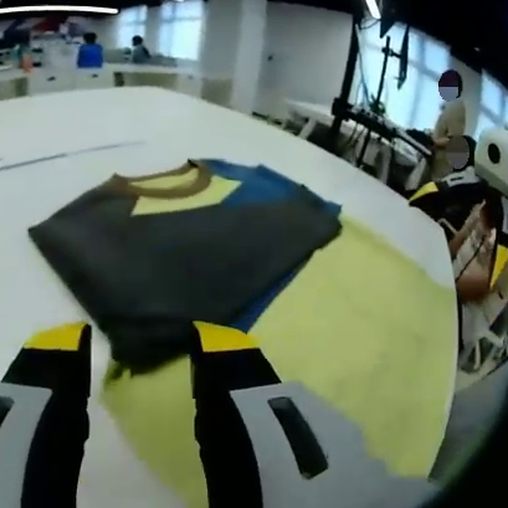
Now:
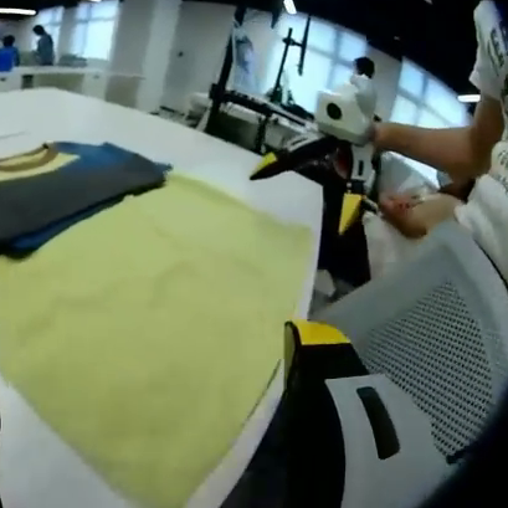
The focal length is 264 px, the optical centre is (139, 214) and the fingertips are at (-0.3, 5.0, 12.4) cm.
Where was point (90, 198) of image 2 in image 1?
[284, 255]
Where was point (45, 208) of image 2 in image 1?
[229, 263]
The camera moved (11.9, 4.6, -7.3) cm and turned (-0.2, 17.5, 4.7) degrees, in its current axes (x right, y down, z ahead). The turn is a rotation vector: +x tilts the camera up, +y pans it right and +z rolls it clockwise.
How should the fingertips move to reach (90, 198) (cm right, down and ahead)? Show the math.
Same point in image 1: (284, 255)
Lens distortion: too large to triangulate
Depth ≈ 30.5 cm
Right of the camera = (x - centre x) × depth / focal length = (90 - 139) × 30.5 / 264 = -5.7 cm
Down from the camera = (y - centre y) × depth / focal length = (198 - 214) × 30.5 / 264 = -1.8 cm
Offset = (right, down, depth) - fingertips = (-5.7, -1.8, 30.5) - (-0.3, 5.0, 12.4) = (-5.4, -6.8, 18.1) cm
Between the fingers? no
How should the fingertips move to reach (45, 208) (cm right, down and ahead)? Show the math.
Same point in image 1: (229, 263)
Lens distortion: too large to triangulate
Depth ≈ 27.2 cm
Right of the camera ≈ -10.1 cm
Down from the camera ≈ -0.7 cm
Offset = (right, down, depth) - fingertips = (-10.1, -0.7, 27.2) - (-0.3, 5.0, 12.4) = (-9.8, -5.7, 14.8) cm
Between the fingers? no
